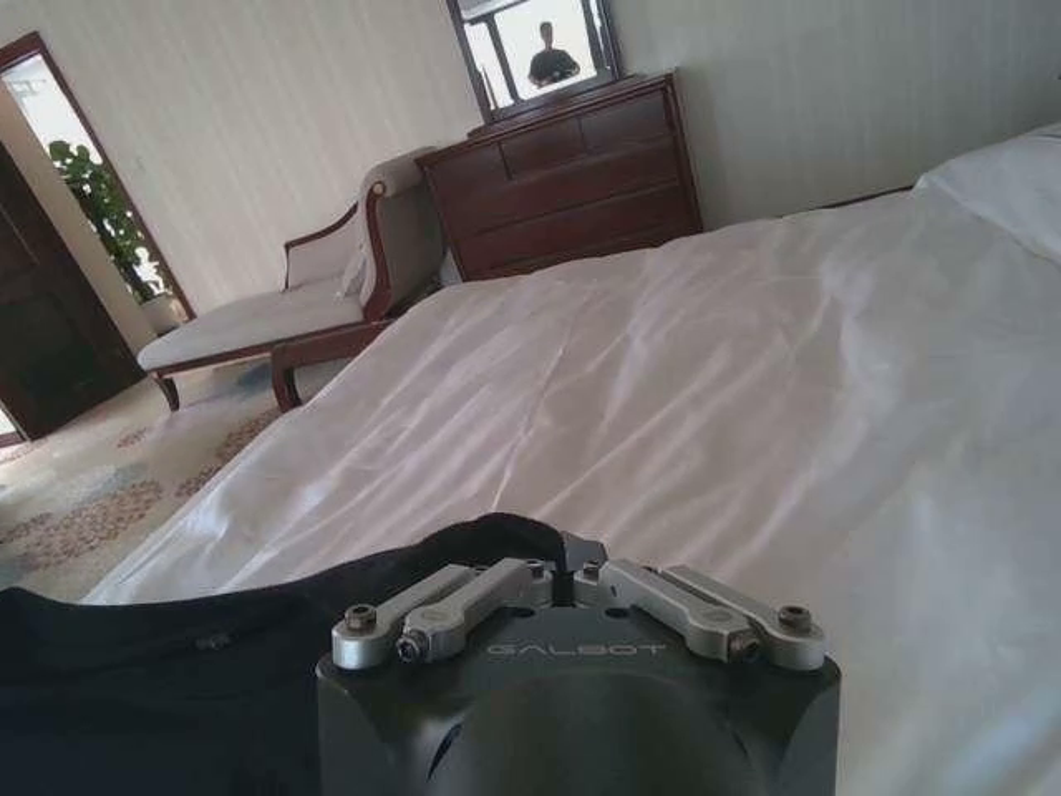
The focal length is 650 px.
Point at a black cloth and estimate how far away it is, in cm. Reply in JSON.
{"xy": [551, 67], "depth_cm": 298.8}
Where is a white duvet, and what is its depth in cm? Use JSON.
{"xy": [804, 407], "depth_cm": 67.1}
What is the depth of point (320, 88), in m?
3.314
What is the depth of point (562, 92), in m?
3.031
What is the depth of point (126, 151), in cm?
376.8
